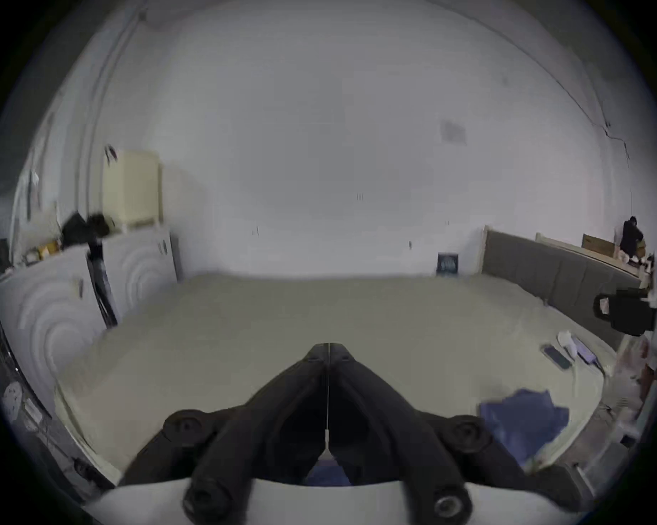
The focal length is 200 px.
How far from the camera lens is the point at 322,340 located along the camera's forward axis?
0.592m

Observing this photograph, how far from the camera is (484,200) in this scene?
3.753ft

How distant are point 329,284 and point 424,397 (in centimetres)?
76.5

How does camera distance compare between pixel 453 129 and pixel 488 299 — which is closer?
pixel 488 299

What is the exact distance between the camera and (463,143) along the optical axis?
1.038 metres

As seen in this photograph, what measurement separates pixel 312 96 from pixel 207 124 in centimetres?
70.7

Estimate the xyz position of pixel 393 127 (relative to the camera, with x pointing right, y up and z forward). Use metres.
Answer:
(0.394, 0.833, 1.021)

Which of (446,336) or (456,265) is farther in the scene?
(456,265)

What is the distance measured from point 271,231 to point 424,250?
38.85 inches

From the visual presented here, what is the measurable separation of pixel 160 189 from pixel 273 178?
0.890 m

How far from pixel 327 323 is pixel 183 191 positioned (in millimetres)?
1266

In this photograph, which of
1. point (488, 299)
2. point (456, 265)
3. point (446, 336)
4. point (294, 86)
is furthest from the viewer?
point (456, 265)

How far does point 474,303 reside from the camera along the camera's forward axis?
76.7 centimetres

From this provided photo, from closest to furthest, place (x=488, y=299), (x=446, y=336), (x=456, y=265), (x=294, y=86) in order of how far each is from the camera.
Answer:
(x=446, y=336) → (x=488, y=299) → (x=294, y=86) → (x=456, y=265)

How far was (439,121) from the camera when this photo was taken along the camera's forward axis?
99.9 cm

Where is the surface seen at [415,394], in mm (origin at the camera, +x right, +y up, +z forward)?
(200, -304, 374)

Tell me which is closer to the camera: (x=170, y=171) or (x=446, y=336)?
(x=446, y=336)

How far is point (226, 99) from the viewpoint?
92.4 cm

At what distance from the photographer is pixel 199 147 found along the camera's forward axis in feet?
3.331

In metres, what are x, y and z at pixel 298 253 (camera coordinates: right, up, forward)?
(-0.184, 0.052, 1.221)

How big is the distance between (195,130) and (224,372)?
4.710 ft

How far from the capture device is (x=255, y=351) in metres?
0.526

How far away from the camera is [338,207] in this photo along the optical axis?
3.787ft
